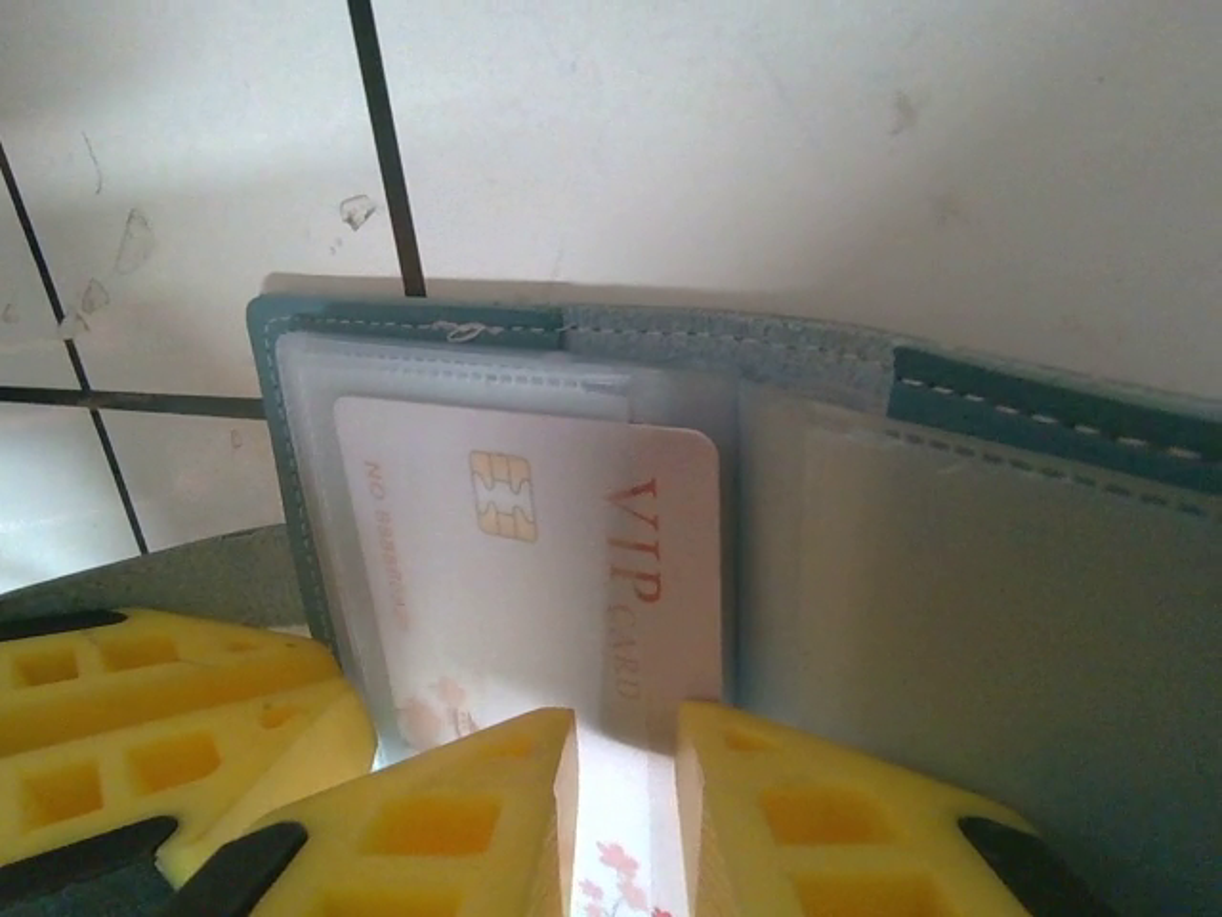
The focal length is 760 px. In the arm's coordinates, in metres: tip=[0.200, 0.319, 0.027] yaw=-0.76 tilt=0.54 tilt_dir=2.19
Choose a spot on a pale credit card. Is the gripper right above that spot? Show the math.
Pale credit card: pixel (541, 549)
Where the gripper would land: (633, 737)
Offset right in the image ≈ -0.011 m
Offset up in the image ≈ 0.024 m
Image right, in the arm's axes = (cos(yaw), sin(yaw)) = (cos(-0.76), sin(-0.76)) = (0.725, -0.689)
Image up, in the arm's axes = (-sin(yaw), cos(yaw)) = (0.689, 0.725)
Move = offset right × image right + offset up × image up = -0.011 × (0.725, -0.689) + 0.024 × (0.689, 0.725) = (0.009, 0.025) m
New position = tip + move = (0.200, 0.319) + (0.009, 0.025) = (0.209, 0.344) m
Length of the move = √(0.009² + 0.025²) = 0.027 m
Lined up (within 0.02 m)? 0.027 ≥ 0.02, so no
